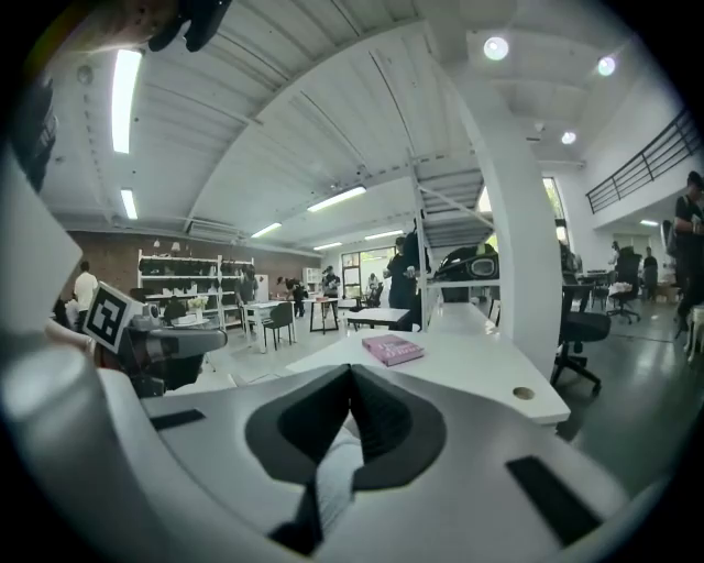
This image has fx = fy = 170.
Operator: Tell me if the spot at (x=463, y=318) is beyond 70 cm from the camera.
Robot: yes
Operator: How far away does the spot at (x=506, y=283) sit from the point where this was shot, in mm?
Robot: about 651 mm
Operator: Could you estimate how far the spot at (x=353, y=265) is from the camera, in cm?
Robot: about 502.4 cm
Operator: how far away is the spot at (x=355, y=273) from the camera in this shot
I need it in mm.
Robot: about 5007 mm
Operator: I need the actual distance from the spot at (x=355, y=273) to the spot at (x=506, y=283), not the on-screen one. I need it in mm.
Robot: about 4426 mm
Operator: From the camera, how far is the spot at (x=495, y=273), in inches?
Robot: about 33.5 in
